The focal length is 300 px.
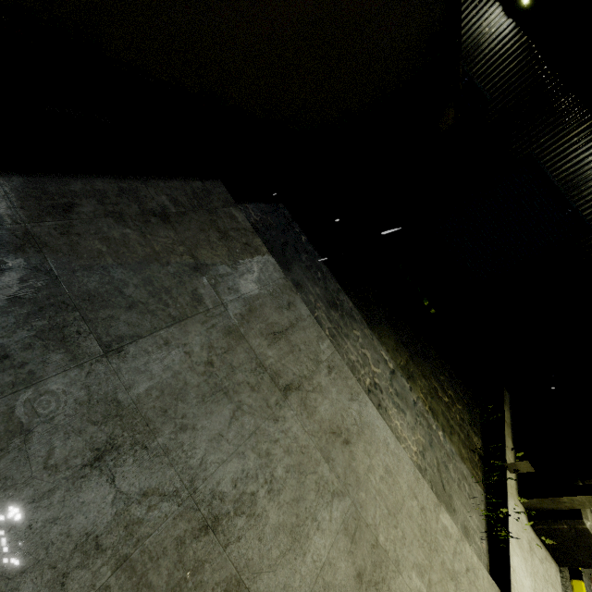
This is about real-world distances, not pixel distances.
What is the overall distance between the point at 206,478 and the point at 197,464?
0.42 feet

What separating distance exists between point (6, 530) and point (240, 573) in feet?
4.93

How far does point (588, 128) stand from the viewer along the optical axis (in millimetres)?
8016

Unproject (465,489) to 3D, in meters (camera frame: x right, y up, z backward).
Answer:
(3.23, -3.69, -5.64)

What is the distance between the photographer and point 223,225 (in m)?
3.95

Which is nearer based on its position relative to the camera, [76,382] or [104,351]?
[76,382]

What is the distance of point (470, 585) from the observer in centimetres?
359

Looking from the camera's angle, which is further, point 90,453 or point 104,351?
point 104,351

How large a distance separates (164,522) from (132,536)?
195 millimetres

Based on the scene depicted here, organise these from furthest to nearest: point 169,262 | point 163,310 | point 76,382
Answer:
point 169,262 → point 163,310 → point 76,382

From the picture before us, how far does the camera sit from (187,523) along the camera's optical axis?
6.90 ft

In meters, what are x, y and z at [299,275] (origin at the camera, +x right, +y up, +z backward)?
(0.06, 0.39, -5.54)

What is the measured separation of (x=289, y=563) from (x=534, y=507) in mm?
6200

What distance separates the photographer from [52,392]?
1.98m

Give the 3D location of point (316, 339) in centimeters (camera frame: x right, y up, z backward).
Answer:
(28, -60, -402)

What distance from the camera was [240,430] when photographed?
2691mm

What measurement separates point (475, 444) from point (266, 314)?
262 inches

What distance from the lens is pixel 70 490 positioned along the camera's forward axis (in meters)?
1.81

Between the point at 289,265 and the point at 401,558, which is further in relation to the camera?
the point at 289,265

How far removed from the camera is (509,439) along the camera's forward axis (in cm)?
720

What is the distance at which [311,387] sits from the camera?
3523 millimetres

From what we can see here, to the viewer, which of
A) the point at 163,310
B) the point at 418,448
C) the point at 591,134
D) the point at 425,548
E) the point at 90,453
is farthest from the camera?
the point at 591,134

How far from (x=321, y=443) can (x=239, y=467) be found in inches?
40.6
